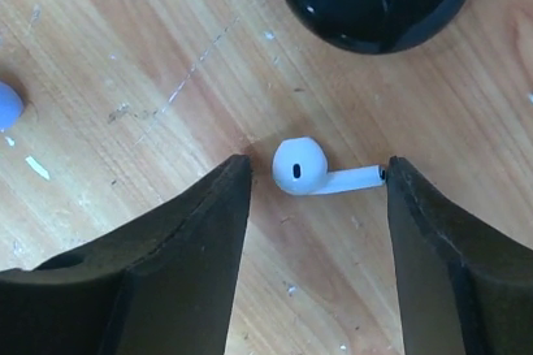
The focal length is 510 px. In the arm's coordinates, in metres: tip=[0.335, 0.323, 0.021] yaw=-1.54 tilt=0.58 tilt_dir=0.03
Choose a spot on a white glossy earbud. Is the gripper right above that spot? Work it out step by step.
White glossy earbud: pixel (300, 165)
Spot straight below the gripper: (317, 169)
Offset right in the picture ≈ -0.005 m
Offset up in the picture ≈ 0.002 m
Picture right, in the arm's axes = (cos(yaw), sin(yaw)) = (cos(-1.54), sin(-1.54)) = (0.031, -1.000)
Picture up, in the arm's axes = (-sin(yaw), cos(yaw)) = (1.000, 0.031)
Move = offset right * picture right + offset up * picture up = -0.005 * (0.031, -1.000) + 0.002 * (1.000, 0.031) = (0.002, 0.005) m
Target = tip + move = (0.335, 0.323) + (0.002, 0.005) = (0.337, 0.328) m
Length of the move = sqrt(0.002^2 + 0.005^2) = 0.005 m
Lined up (within 0.02 m)? 0.005 < 0.02, so yes
